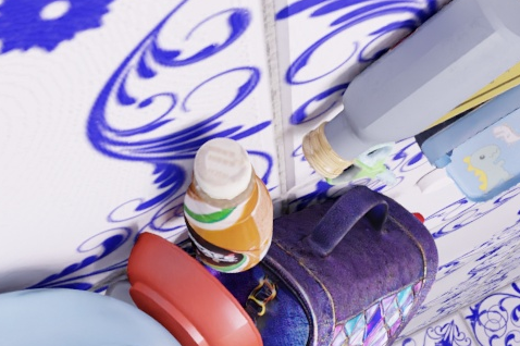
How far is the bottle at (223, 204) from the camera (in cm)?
64.5
